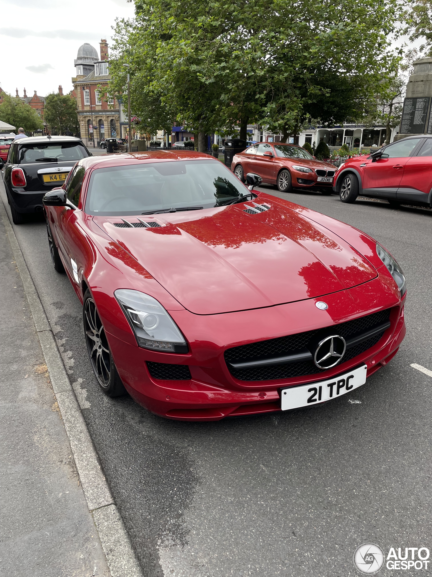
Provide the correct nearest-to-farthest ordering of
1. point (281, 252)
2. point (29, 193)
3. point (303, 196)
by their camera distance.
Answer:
point (281, 252) → point (29, 193) → point (303, 196)

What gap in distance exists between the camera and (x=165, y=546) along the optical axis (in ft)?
6.08

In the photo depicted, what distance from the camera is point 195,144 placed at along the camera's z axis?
114 feet

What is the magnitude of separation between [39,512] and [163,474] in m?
0.59

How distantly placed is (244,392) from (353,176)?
9.62 m

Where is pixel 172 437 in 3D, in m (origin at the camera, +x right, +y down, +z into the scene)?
(-0.24, 0.85, 2.52)

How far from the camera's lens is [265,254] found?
278 centimetres

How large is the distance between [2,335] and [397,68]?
21.4 m

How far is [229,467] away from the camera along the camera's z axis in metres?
2.28

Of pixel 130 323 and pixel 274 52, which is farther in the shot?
pixel 274 52

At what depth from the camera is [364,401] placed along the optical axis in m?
2.77

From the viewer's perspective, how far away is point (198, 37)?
17641mm

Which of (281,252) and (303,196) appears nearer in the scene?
(281,252)

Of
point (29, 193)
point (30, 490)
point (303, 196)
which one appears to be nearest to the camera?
point (30, 490)

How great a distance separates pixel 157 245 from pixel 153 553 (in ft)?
5.77

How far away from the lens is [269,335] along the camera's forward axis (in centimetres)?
217

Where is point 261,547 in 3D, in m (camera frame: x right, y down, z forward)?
(0.19, 1.06, 1.82)

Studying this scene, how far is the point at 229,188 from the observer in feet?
13.4

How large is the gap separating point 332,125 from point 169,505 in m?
22.3

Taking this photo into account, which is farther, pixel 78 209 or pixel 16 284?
pixel 16 284

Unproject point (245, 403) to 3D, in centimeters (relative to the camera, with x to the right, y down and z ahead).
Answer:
(15, 58, 222)

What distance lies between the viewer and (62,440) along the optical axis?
8.40 feet

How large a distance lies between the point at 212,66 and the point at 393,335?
17.0m
